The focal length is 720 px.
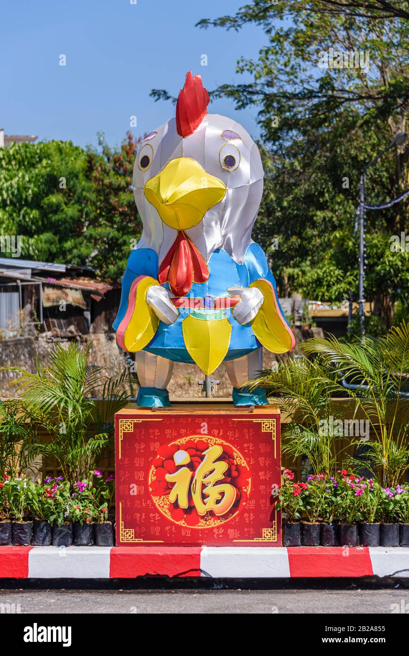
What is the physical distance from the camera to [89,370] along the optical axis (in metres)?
5.79

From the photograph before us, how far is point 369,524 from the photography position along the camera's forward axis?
4965 millimetres

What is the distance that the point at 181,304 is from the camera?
5113mm

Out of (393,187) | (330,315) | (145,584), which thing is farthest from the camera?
(330,315)

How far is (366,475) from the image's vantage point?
18.9 feet

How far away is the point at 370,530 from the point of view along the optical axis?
16.3ft

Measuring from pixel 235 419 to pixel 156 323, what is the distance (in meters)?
0.88

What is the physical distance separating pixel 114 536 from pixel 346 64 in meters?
14.0

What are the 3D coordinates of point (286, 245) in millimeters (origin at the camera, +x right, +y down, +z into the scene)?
(2172, -2203, 19141)

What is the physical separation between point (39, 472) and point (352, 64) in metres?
14.4

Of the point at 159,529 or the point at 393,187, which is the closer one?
the point at 159,529

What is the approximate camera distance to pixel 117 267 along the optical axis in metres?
23.9

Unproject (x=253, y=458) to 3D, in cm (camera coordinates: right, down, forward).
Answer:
(34, 91, 505)

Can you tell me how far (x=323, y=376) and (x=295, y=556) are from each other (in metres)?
1.32

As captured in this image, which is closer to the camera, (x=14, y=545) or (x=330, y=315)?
(x=14, y=545)

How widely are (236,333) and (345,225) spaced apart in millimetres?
15610

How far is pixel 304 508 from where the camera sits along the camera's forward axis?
5031 mm

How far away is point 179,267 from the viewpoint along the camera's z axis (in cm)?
507

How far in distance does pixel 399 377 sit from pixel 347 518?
43.6 inches

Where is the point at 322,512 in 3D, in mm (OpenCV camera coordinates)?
(832, 1303, 5074)

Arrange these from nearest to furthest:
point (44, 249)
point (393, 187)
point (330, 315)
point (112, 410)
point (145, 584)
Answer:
point (145, 584) → point (112, 410) → point (393, 187) → point (44, 249) → point (330, 315)

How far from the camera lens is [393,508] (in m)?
4.98
